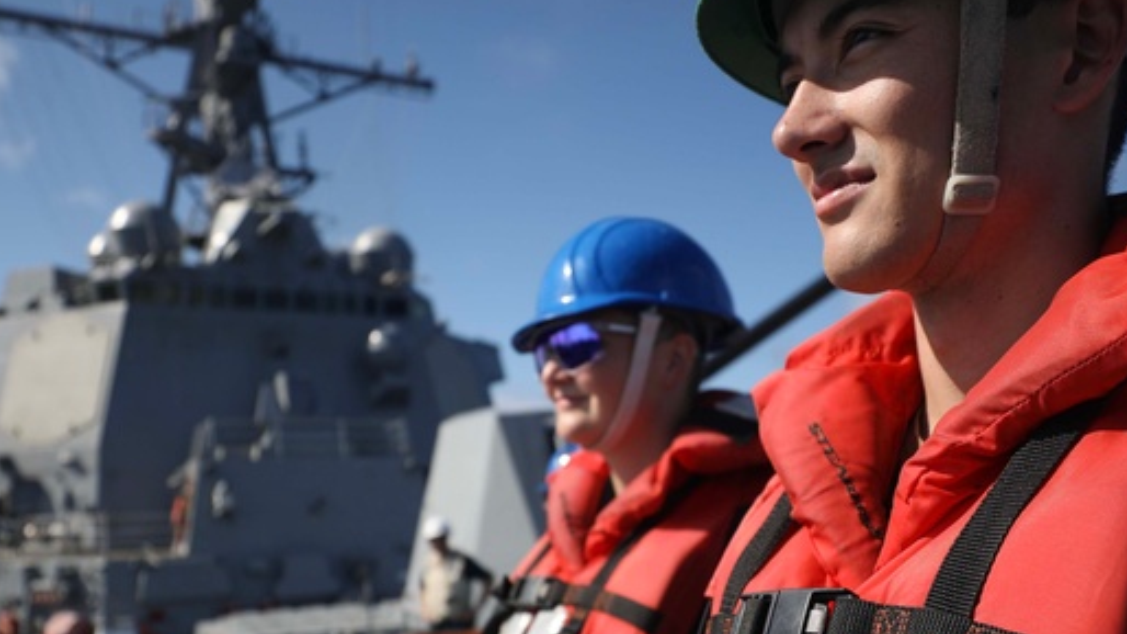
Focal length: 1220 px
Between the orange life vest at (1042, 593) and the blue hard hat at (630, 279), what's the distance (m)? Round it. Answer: approx. 0.96 m
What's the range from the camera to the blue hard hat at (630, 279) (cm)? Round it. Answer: approx. 147 cm
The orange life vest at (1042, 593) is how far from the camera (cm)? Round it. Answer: approx. 58 cm
